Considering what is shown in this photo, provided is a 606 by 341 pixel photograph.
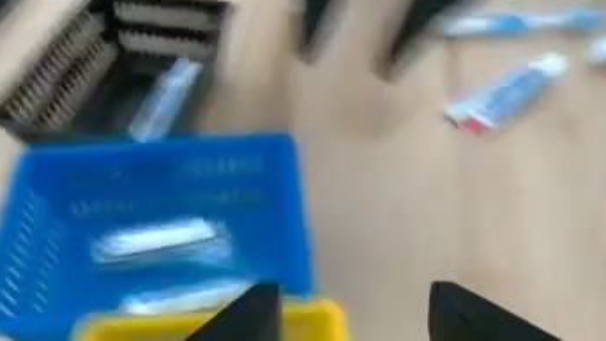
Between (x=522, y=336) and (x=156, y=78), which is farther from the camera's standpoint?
(x=156, y=78)

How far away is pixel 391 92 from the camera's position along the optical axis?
43.9cm

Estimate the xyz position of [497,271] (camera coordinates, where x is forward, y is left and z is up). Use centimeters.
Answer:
(33.0, -11.3, -5.9)

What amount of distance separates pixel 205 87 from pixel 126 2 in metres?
0.093

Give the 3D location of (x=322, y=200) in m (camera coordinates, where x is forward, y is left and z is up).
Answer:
(0.366, -0.012, -0.020)

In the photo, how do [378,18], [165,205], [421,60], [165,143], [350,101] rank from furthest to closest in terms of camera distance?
[378,18] > [421,60] > [350,101] > [165,205] > [165,143]

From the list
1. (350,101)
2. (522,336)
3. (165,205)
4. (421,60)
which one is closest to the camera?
(522,336)

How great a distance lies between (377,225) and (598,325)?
135 millimetres

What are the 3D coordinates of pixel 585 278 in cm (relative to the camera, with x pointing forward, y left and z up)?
(32.6, -16.4, -6.3)

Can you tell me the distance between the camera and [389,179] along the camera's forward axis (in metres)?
0.378

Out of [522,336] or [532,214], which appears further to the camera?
[532,214]

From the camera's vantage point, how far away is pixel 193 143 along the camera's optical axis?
1.056 ft

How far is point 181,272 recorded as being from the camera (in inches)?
12.82

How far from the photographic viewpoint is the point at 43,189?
1.052 feet

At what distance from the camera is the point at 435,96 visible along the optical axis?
1.431ft

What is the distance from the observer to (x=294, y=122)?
0.416 m

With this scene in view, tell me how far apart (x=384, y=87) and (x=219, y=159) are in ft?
0.548

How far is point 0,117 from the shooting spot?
34.6 centimetres

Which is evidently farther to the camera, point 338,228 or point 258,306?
point 338,228

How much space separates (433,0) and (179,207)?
18.8 cm

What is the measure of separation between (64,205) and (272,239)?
124 mm

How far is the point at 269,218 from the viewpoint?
0.351m

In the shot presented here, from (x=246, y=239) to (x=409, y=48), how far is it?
0.482ft
